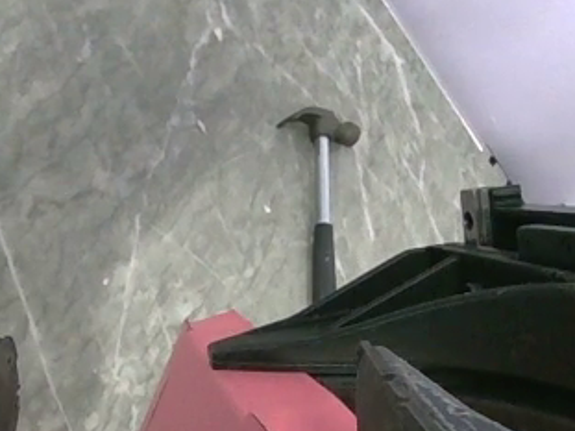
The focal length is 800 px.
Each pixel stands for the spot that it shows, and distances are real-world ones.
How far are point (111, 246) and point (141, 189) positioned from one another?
43 mm

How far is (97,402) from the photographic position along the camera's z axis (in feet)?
1.279

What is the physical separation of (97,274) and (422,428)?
334 mm

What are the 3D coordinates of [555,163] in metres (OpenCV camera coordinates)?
(0.246, -0.047, 0.765)

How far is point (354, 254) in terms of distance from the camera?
0.560m

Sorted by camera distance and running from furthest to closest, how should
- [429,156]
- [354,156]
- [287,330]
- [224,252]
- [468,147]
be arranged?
[468,147] > [429,156] > [354,156] > [224,252] > [287,330]

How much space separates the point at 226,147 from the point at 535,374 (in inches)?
13.63

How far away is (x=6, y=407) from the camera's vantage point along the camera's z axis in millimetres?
133

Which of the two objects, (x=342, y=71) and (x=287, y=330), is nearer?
(x=287, y=330)

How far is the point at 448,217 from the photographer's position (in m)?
0.656

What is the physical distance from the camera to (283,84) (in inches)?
22.33

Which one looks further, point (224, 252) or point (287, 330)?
point (224, 252)

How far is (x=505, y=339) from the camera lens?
0.190 meters

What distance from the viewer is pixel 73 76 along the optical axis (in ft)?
1.453

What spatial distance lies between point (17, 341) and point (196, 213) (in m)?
0.141

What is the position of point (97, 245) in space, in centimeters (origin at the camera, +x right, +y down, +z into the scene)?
(-10.2, 1.6, 41.9)

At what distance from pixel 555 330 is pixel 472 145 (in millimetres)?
551

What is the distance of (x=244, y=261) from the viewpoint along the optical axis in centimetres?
48.8

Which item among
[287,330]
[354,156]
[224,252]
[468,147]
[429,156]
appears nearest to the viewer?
[287,330]

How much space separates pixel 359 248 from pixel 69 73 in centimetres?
23.5

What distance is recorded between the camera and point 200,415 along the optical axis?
23.8 cm

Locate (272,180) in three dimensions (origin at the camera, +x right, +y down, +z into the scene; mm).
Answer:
(-11, -22, 528)
